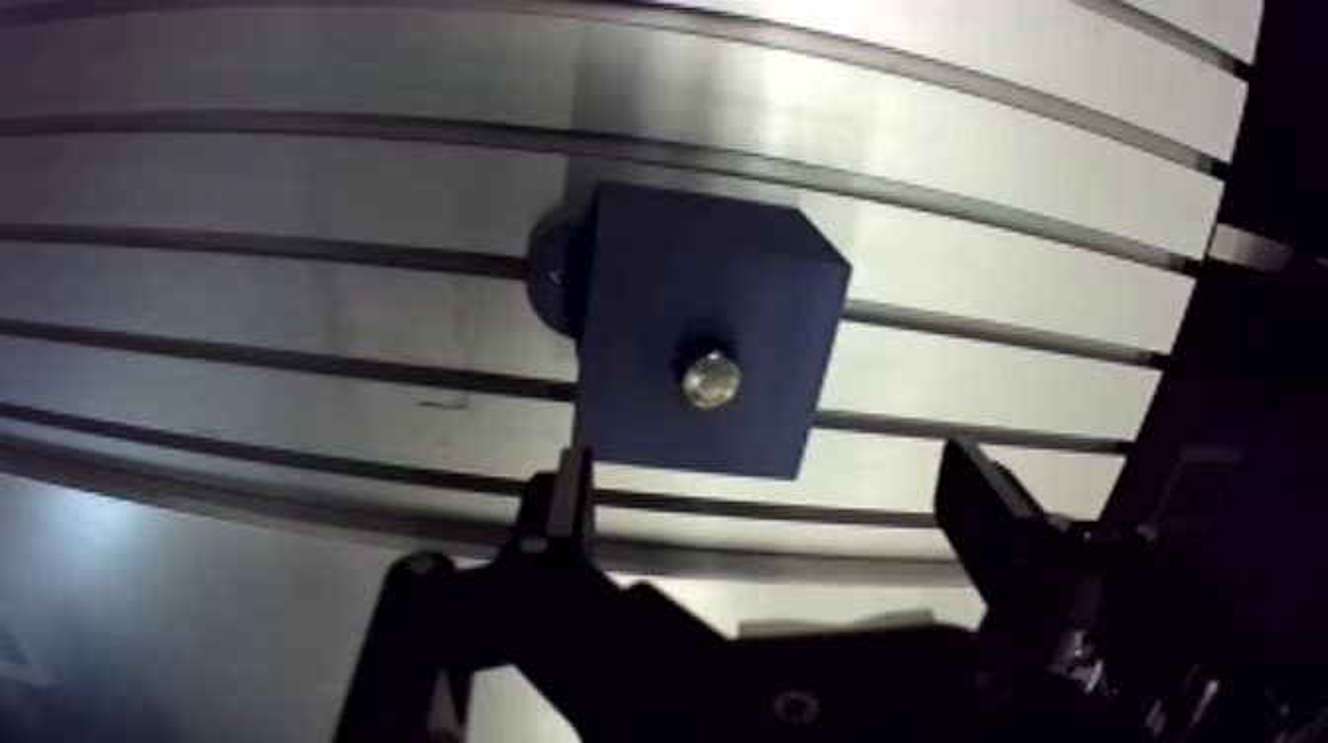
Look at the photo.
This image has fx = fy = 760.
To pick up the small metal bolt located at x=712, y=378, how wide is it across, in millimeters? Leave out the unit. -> 17
